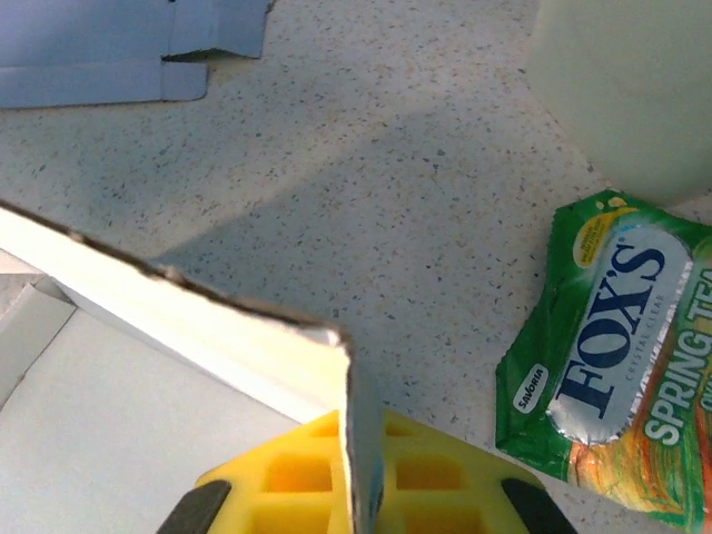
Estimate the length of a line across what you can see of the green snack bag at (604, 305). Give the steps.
Real size ≈ 13.4 cm
Opposite edges: (604, 191), (604, 494)
Size in pixels = 494 - 191 = 303 px
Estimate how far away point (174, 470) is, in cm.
21.3
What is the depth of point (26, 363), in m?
0.234
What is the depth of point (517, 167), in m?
0.233
